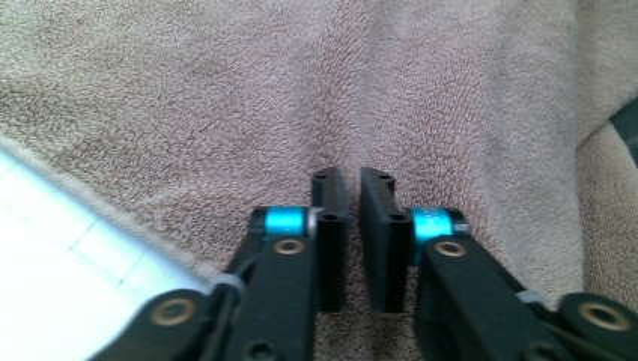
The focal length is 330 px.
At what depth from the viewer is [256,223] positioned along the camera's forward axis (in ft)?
0.269

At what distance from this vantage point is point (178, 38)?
164mm

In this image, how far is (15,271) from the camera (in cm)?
10.8

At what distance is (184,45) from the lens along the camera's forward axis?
16.1cm

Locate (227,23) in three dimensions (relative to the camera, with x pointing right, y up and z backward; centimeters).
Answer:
(-4.8, 8.2, -16.9)

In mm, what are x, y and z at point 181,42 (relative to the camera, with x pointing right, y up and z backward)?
(-69, 69, -162)

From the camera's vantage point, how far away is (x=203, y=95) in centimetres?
13.7

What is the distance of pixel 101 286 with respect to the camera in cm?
10.6

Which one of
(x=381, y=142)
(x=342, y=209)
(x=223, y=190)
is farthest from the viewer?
(x=381, y=142)

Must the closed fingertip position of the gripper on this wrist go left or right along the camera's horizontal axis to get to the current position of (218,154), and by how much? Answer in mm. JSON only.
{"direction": "left", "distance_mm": 45}

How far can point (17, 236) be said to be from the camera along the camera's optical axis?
0.114 m

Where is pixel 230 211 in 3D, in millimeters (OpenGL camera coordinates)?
(-27, -9, -99)

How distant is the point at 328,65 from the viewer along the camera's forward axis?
14.9 cm

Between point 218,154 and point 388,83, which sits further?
point 388,83

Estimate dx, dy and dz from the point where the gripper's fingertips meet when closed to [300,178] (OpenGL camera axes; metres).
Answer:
(-0.016, 0.008, -0.002)

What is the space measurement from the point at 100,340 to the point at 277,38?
0.475 feet

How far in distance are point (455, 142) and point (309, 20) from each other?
9.9cm

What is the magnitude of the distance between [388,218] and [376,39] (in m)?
0.119

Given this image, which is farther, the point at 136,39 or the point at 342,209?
the point at 136,39

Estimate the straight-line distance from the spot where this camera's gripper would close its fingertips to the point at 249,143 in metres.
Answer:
0.043

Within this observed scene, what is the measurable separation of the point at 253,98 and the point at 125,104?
5.9 cm

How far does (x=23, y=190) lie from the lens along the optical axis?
0.123 metres

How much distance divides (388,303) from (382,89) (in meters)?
0.102

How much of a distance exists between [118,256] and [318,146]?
8.0 centimetres

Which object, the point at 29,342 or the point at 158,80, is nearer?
the point at 29,342

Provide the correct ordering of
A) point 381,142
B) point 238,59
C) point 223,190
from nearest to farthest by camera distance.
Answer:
point 223,190
point 381,142
point 238,59

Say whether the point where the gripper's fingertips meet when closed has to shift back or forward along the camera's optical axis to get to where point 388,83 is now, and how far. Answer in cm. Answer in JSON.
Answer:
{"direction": "forward", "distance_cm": 4.2}
